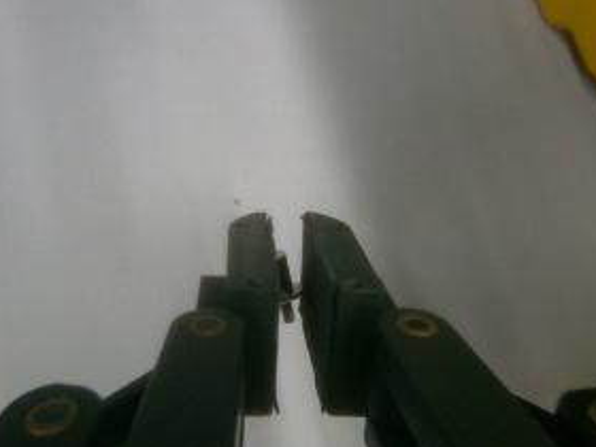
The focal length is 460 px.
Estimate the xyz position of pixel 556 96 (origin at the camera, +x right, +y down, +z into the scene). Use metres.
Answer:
(0.090, -0.044, 0.173)

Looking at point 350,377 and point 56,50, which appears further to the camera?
point 56,50

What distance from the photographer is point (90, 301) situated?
0.14 meters

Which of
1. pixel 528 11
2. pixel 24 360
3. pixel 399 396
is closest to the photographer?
pixel 399 396

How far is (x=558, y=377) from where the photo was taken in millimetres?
156

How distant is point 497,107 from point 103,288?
0.15 meters

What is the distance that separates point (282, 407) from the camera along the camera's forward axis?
14.1 centimetres

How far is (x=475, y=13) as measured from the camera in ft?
0.57

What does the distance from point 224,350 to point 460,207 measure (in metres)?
0.12

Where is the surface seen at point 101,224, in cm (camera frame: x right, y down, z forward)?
(-6.3, 0.0, 14.1)

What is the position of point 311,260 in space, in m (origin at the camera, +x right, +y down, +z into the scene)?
(0.002, 0.007, 0.092)

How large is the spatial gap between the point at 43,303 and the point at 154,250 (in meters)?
0.04

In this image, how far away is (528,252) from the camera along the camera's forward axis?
16.2 cm

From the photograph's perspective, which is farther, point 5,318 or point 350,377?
point 5,318

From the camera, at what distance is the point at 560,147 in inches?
6.69

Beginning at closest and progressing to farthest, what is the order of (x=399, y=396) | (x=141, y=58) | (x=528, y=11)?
(x=399, y=396) → (x=141, y=58) → (x=528, y=11)

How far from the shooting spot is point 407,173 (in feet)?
0.52

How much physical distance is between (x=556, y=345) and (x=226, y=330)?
131 millimetres

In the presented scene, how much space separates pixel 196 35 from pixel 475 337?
0.446ft

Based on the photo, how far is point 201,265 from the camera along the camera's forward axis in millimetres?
144

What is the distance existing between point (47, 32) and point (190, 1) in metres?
0.05

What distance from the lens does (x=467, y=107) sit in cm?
16.7

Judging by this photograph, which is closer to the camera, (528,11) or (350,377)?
(350,377)
